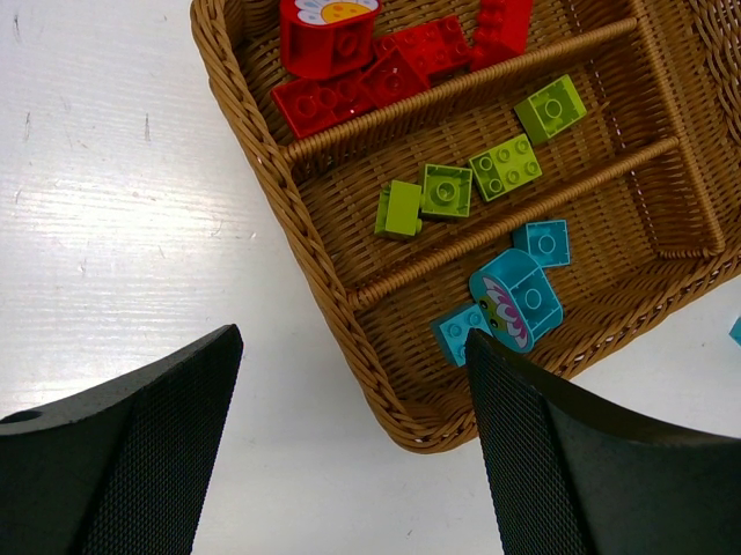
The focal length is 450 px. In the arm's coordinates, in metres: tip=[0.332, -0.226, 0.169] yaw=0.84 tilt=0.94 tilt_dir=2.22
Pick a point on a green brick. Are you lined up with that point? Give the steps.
Green brick: pixel (554, 109)
Where the gripper would land if lowered straight down: (300, 313)
Gap right in the picture ≈ 0.170 m
Gap up in the picture ≈ 0.144 m
Picture right, in the arm's axes = (cos(yaw), sin(yaw)) = (cos(0.84), sin(0.84)) = (0.667, 0.745)
Picture up, in the arm's axes = (-sin(yaw), cos(yaw)) = (-0.745, 0.667)
Move = gap right × picture right + gap up × picture up = 0.170 × (0.667, 0.745) + 0.144 × (-0.745, 0.667) = (0.006, 0.223) m
New position = tip + move = (0.332, -0.226) + (0.006, 0.223) = (0.338, -0.003) m
Length of the move = √(0.006² + 0.223²) = 0.223 m
Lined up (within 0.02 m)? 0.223 ≥ 0.02, so no
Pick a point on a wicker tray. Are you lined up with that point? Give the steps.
Wicker tray: pixel (644, 187)
Where the gripper would land if lowered straight down: (300, 313)
Gap right in the picture ≈ 0.257 m
Gap up in the picture ≈ 0.098 m
Picture right, in the arm's axes = (cos(yaw), sin(yaw)) = (cos(0.84), sin(0.84)) = (0.667, 0.745)
Picture up, in the arm's axes = (-sin(yaw), cos(yaw)) = (-0.745, 0.667)
Move = gap right × picture right + gap up × picture up = 0.257 × (0.667, 0.745) + 0.098 × (-0.745, 0.667) = (0.098, 0.257) m
New position = tip + move = (0.332, -0.226) + (0.098, 0.257) = (0.430, 0.031) m
Length of the move = √(0.098² + 0.257²) = 0.275 m
Lined up (within 0.02 m)? 0.275 ≥ 0.02, so no
